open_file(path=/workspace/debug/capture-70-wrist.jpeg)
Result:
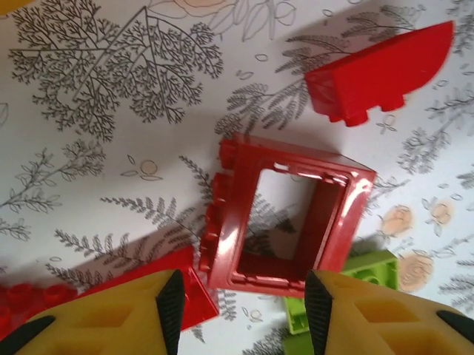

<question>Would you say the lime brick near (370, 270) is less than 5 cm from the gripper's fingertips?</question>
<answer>no</answer>
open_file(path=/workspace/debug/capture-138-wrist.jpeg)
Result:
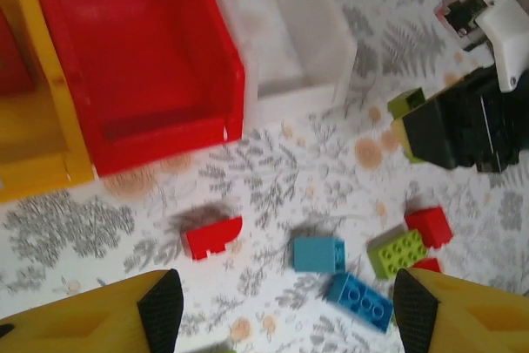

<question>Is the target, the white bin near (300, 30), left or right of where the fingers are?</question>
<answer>Easy: right.</answer>
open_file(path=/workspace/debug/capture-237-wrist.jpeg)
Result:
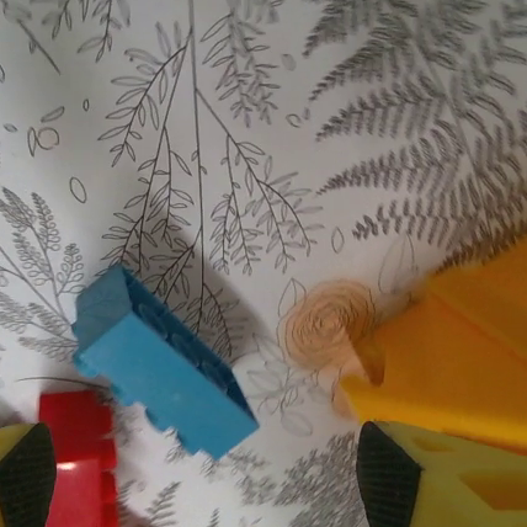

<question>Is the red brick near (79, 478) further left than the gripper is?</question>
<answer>yes</answer>
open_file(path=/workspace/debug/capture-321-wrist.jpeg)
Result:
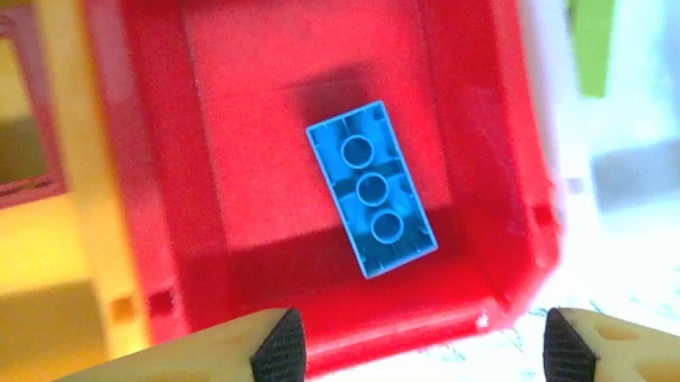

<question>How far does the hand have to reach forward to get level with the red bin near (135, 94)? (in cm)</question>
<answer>About 5.5 cm.</answer>
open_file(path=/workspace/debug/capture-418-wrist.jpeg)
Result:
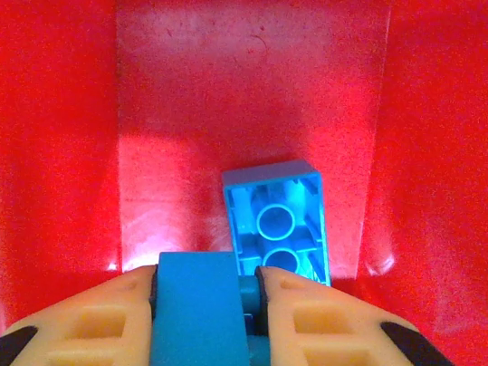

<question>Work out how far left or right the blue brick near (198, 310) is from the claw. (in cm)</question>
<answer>0.2 cm to the left or so.</answer>
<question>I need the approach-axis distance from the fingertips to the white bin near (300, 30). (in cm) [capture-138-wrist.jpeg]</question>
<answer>33.4 cm.</answer>
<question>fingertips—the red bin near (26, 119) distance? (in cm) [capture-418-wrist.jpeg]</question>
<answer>I estimate 6.0 cm.</answer>
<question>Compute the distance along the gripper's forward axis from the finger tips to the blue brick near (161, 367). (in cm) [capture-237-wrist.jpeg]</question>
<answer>Roughly 4.0 cm.</answer>
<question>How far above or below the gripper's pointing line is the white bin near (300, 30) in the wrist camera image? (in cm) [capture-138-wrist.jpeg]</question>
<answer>That's 3.8 cm up, gripper frame.</answer>
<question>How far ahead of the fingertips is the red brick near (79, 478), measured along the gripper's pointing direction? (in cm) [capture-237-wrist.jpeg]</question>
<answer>It's 3.3 cm.</answer>
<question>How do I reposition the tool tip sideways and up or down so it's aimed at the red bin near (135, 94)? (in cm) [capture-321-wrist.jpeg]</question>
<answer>Shift it 7.5 cm to the left and 2.6 cm up.</answer>
